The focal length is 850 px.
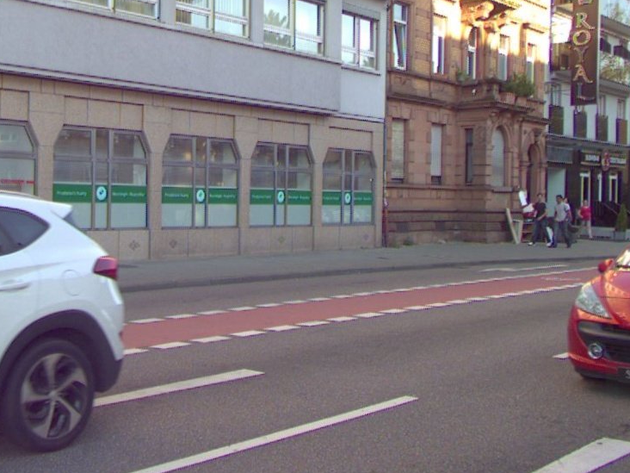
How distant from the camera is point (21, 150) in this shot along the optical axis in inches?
677

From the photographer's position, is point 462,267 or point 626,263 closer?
point 626,263

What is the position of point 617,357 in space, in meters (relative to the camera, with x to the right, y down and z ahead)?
(2.42, 0.95, 7.99)

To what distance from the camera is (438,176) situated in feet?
108

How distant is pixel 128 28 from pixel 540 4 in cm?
2405

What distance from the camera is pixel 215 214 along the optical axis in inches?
885

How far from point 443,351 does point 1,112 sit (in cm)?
1102

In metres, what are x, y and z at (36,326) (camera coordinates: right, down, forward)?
(-1.71, 0.54, 5.12)

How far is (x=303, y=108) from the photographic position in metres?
25.3

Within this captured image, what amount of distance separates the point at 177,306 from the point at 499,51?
25595mm

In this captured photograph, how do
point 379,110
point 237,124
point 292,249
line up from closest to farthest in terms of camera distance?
point 237,124 → point 292,249 → point 379,110

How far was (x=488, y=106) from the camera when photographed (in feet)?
107

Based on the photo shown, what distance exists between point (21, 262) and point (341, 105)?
851 inches

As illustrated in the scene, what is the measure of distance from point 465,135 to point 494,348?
2397cm

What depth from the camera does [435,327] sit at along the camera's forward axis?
11443 mm

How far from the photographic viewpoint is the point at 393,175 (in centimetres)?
2968

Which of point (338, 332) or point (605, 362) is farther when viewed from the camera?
point (338, 332)

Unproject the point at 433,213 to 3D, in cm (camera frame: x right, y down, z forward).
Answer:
(392, -80, 3163)

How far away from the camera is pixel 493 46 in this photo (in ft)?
115

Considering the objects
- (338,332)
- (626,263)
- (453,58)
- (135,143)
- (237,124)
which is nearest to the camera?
(626,263)

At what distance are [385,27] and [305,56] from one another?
4951 mm

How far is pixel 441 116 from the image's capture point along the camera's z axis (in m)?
32.0

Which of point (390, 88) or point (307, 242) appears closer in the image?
point (307, 242)
